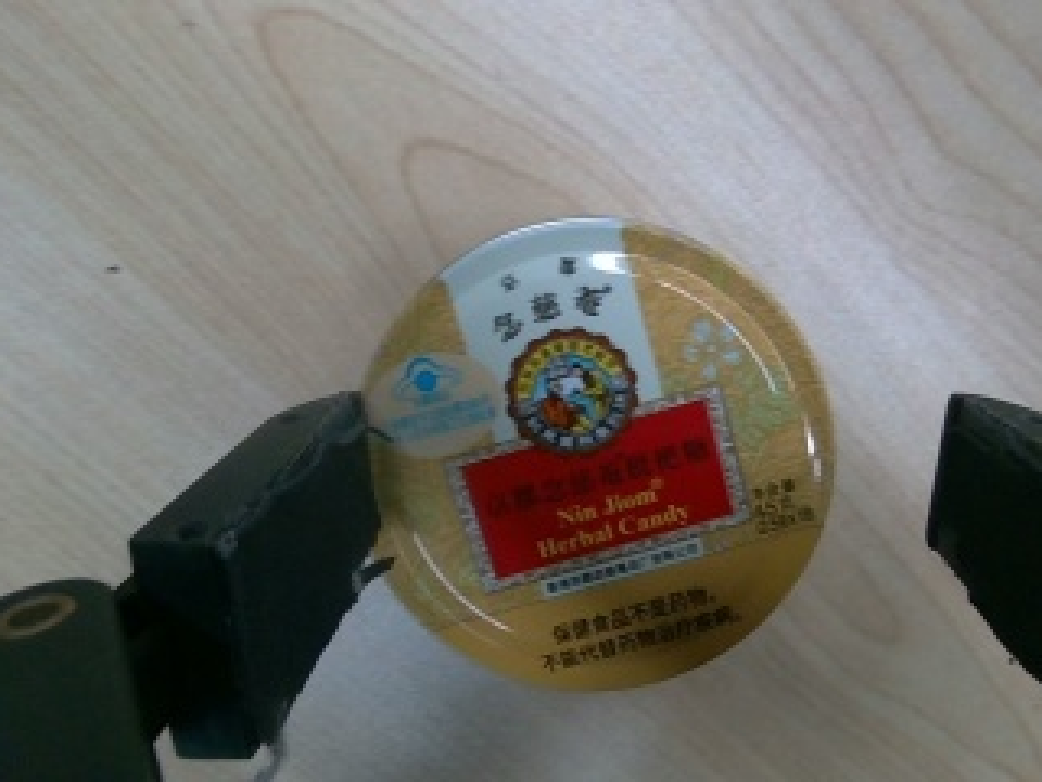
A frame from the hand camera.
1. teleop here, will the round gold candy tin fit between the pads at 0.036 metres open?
no
